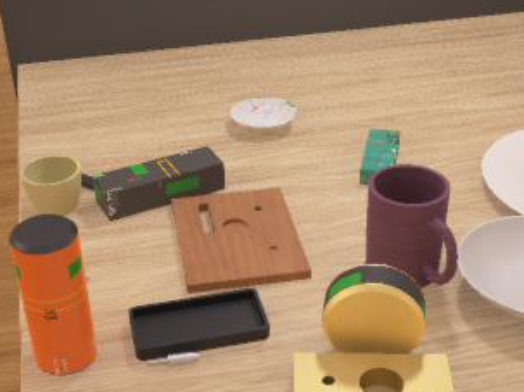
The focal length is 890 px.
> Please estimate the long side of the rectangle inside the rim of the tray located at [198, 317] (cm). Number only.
11.2
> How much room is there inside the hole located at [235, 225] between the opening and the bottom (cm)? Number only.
0.5
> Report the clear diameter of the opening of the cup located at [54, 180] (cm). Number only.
5.7
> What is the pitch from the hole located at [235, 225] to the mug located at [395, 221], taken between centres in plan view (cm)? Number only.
17.5
